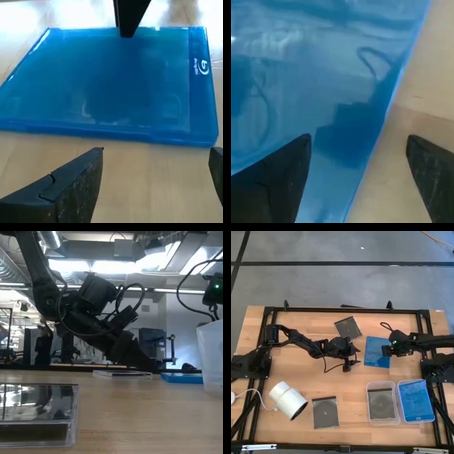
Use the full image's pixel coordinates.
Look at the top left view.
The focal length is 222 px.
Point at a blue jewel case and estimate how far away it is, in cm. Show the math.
Pixel: (107, 82)
Edge pixels: (13, 70), (212, 87)
Span in the image = √((212 - 13)² + (87 - 70)²) = 200 px
True span ≈ 17.4 cm
Depth = focal length · true span / span in the image = 222 · 17.4 / 200 = 19.3 cm
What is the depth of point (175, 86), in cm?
17.1
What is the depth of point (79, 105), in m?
0.166
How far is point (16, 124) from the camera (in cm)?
16.1
